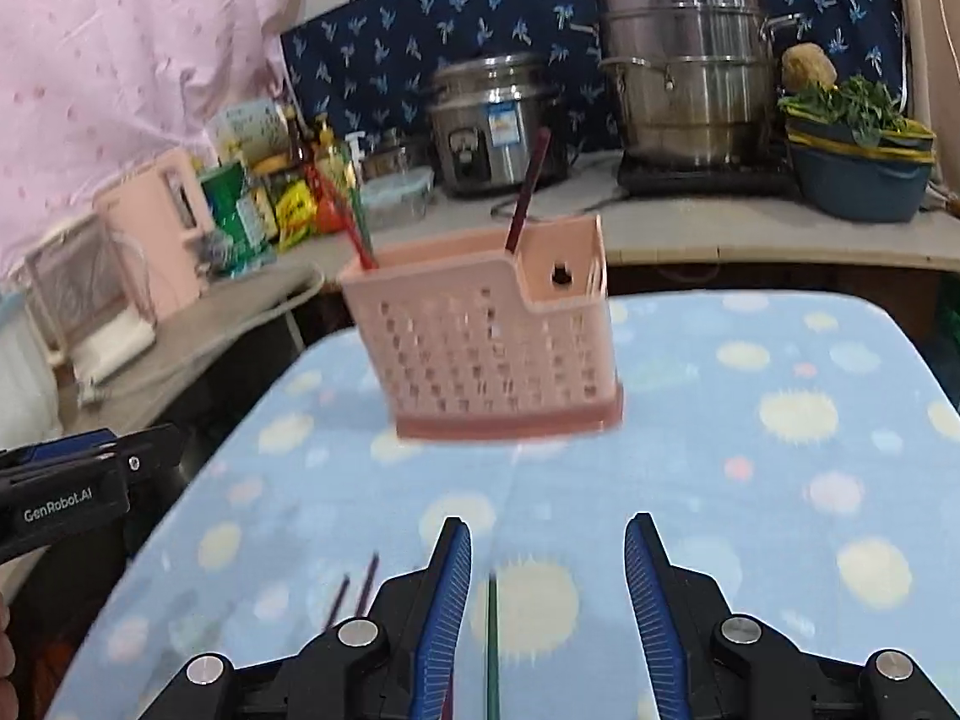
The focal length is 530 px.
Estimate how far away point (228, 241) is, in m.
0.769
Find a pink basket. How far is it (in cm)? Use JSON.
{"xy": [485, 341], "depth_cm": 35.2}
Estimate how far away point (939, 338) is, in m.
0.720
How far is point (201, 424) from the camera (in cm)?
64.5
